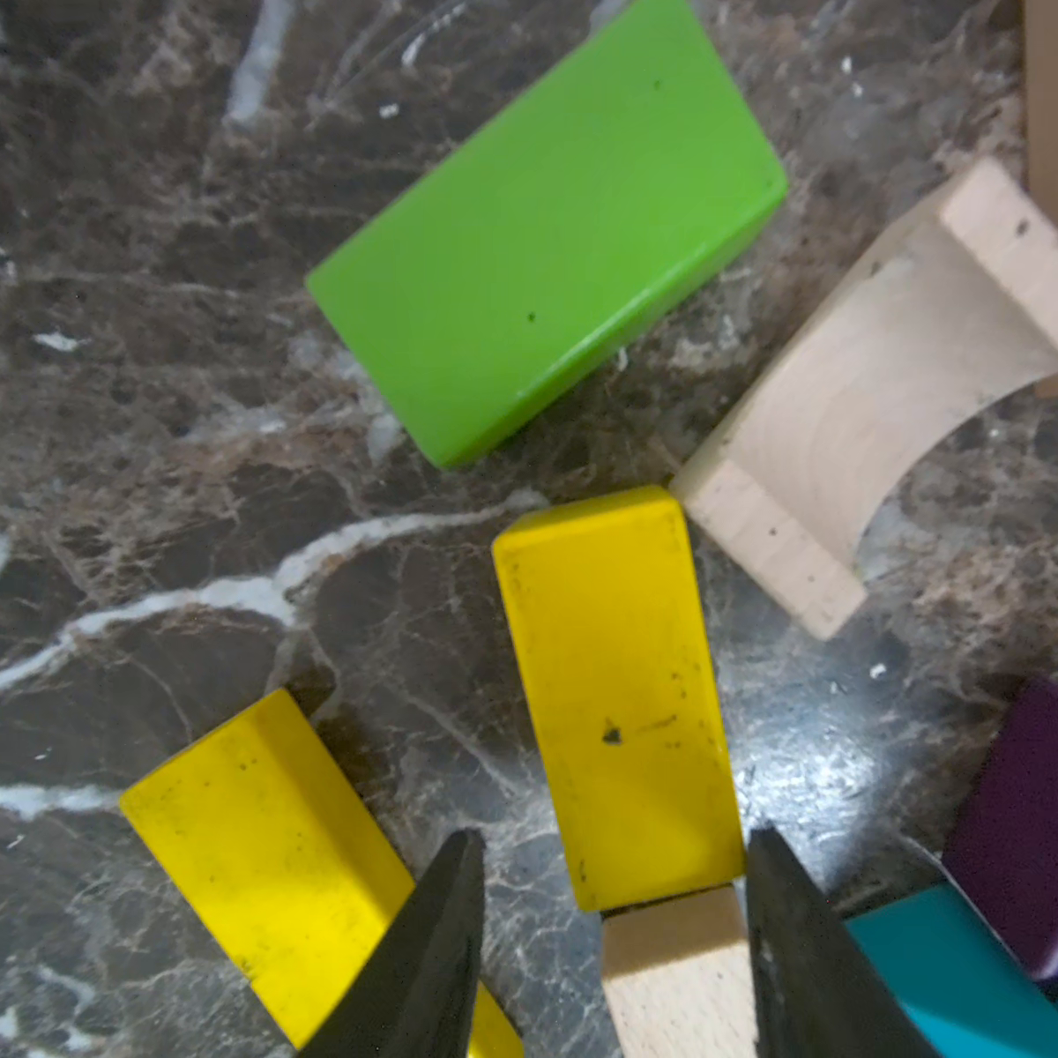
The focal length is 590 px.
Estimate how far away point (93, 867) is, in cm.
12.3
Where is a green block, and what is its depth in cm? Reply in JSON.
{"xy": [617, 185], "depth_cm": 7.7}
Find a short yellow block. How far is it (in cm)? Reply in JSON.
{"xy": [594, 563], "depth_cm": 8.6}
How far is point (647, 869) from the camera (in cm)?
9.3
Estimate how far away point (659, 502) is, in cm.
8.6
